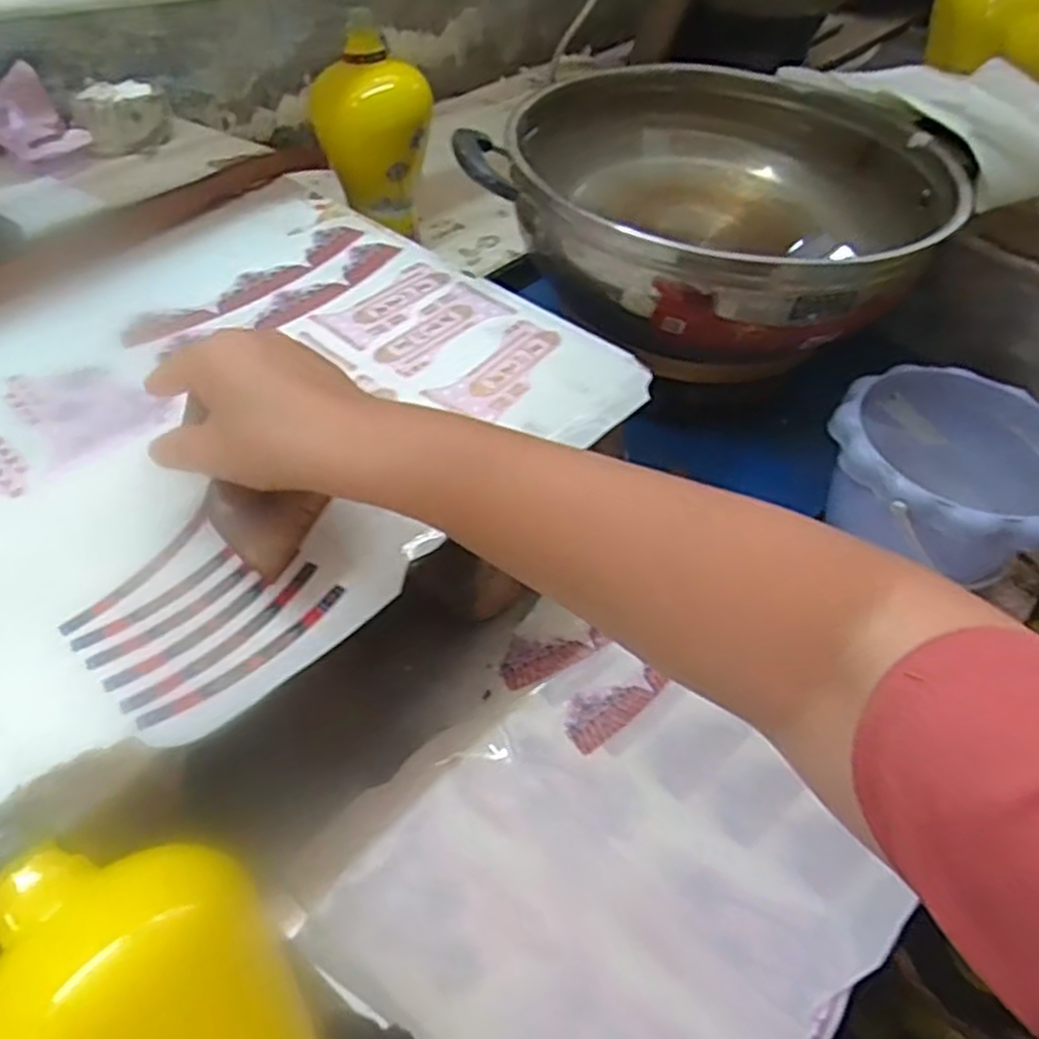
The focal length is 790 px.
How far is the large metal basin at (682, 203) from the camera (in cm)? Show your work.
Opposite edges: (459, 167), (971, 167)
True size ≈ 41.7 cm
Size in the image = 971 − 459 = 512 px
Depth = focal length × true size ÷ size in the image = 790 × 41.7 ÷ 512 = 64.3 cm
